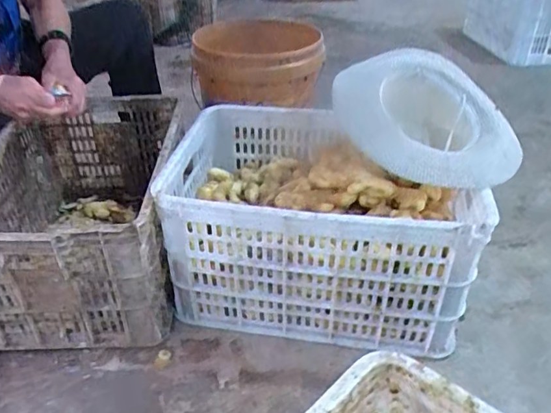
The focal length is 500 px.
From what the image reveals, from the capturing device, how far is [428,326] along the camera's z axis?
83.4 centimetres

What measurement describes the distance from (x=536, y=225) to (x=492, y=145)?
0.440 m

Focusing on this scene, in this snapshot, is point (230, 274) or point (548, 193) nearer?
point (230, 274)

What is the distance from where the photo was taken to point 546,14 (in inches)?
76.19

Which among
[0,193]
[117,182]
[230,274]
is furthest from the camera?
[117,182]

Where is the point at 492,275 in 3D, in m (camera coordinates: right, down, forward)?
(0.444, 0.140, 1.034)

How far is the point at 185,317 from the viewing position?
914 mm

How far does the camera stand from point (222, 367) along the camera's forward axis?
83.7 centimetres

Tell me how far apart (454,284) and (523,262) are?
1.285ft

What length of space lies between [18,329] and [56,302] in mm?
108

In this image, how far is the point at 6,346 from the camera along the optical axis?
0.845 metres

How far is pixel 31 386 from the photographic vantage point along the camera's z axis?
806 mm

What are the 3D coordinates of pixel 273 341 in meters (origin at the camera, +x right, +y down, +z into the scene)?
(-0.004, 0.243, 0.898)

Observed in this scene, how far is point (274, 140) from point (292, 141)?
4.1cm

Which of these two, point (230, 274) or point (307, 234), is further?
point (230, 274)

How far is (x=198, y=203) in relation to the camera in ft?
2.460

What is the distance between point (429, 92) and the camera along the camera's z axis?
97.9cm

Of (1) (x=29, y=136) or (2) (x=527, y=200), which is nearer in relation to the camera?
(1) (x=29, y=136)

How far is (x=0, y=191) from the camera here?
0.947 metres

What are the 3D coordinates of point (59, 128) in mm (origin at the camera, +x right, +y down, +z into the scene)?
(-516, -185, 1172)

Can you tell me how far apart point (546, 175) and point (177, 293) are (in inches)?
39.42

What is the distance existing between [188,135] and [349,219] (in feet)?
1.255

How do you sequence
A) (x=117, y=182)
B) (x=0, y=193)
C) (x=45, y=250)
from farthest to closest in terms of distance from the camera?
(x=117, y=182), (x=0, y=193), (x=45, y=250)
